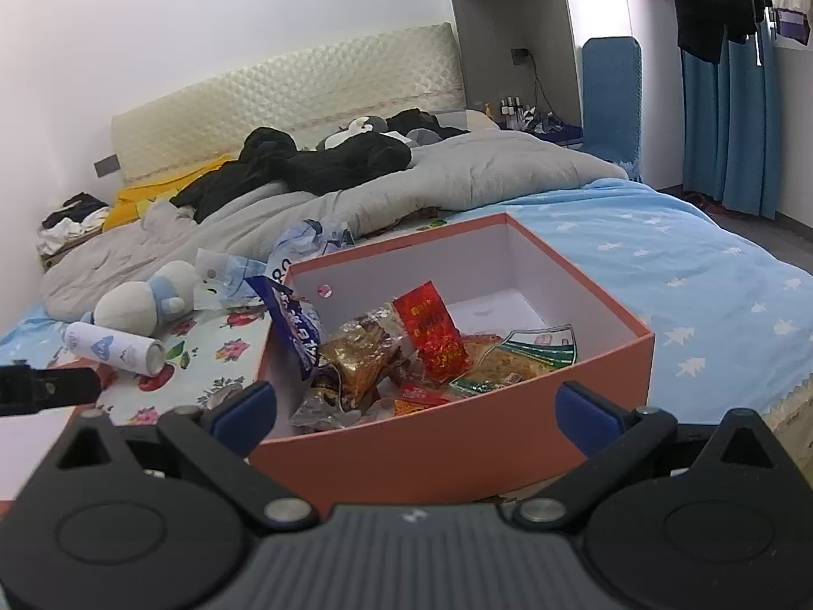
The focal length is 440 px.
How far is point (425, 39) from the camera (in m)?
1.91
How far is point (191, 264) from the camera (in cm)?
74.5
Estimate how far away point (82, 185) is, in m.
1.87
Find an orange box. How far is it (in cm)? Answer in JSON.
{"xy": [499, 279], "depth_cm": 60.5}
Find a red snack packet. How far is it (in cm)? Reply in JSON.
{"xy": [421, 308], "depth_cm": 44.7}
